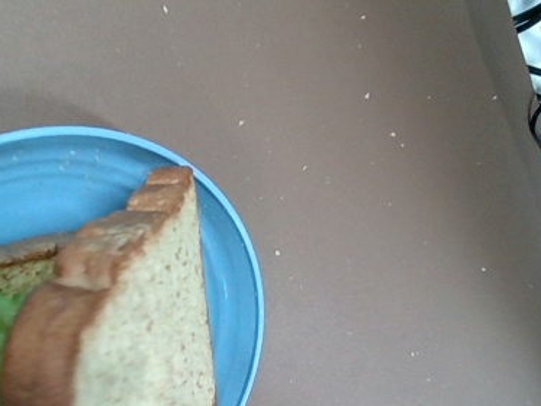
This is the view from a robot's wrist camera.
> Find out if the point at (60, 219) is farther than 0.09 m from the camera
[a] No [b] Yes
b
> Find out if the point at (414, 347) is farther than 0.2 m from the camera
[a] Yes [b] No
a
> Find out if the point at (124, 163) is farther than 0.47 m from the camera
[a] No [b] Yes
a
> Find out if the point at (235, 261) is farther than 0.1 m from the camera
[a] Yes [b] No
a
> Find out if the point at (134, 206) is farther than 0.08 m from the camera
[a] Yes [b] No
a
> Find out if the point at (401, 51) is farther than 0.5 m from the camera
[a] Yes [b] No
b
